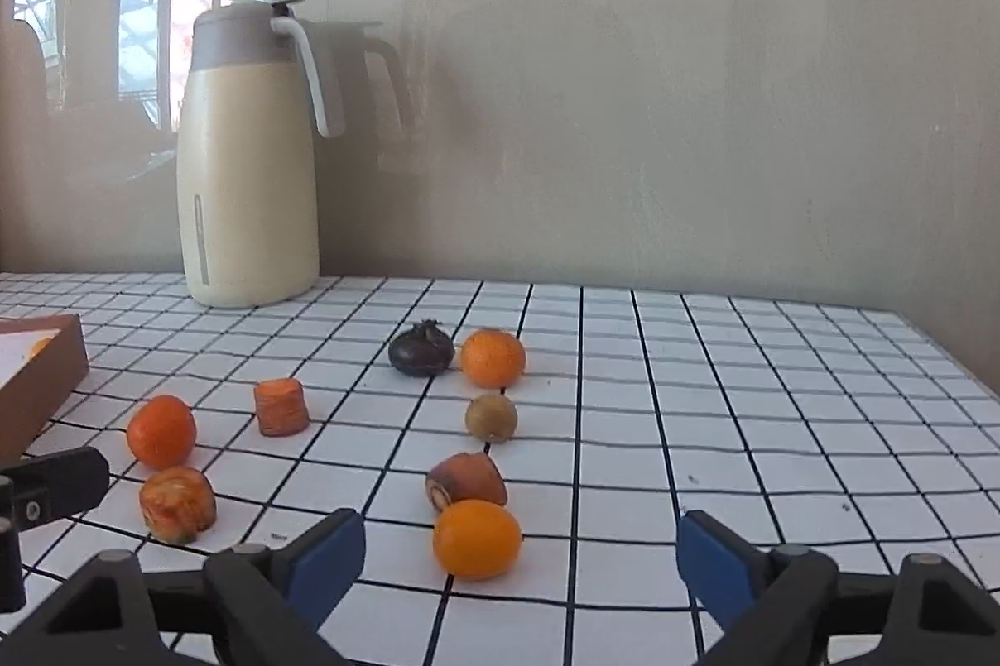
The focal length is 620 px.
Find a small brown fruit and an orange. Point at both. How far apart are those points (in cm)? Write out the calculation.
Small brown fruit: at (467, 474), depth: about 25.7 cm
Orange: at (477, 537), depth: about 22.5 cm
Gap across the image: about 2.0 cm
Depth gap = 25.7 - 22.5 = 3.2 cm
Total distance = sqrt(gap across the image^2 + depth gap^2) = sqrt(2.0^2 + 3.2^2) = 3.8 cm
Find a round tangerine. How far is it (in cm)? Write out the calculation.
Location: (490, 354)
Opposite edges: (459, 358), (525, 358)
Apparent span = 525 - 459 = 66 px
Actual span: about 4.0 cm
Distance = focal length * actual span / apparent span = 620 * 4.0 / 66 = 37.6 cm
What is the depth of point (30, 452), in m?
0.288
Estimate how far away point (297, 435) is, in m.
0.329
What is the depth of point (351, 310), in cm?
51.7
